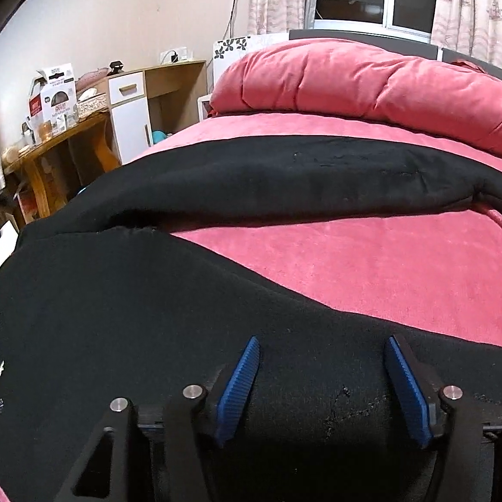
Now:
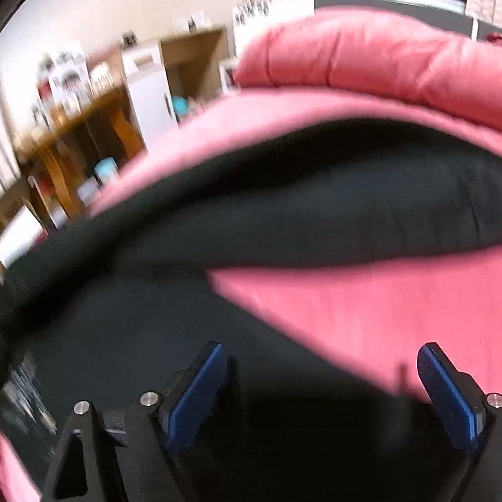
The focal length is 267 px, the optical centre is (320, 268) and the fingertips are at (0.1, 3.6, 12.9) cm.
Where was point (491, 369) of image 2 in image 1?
[455, 307]
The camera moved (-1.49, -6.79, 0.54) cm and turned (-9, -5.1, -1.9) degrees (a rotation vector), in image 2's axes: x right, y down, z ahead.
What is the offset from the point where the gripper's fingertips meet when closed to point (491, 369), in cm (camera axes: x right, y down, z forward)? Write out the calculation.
In image 1: (455, 307)
Lens distortion: too large to triangulate
Depth ≈ 14.7 cm
Right of the camera ≈ 11.8 cm
Down from the camera ≈ 6.9 cm
Offset = (right, down, depth) - fingertips = (11.8, 6.9, 14.7) - (0.1, 3.6, 12.9) = (11.7, 3.3, 1.8) cm
Between the fingers? no
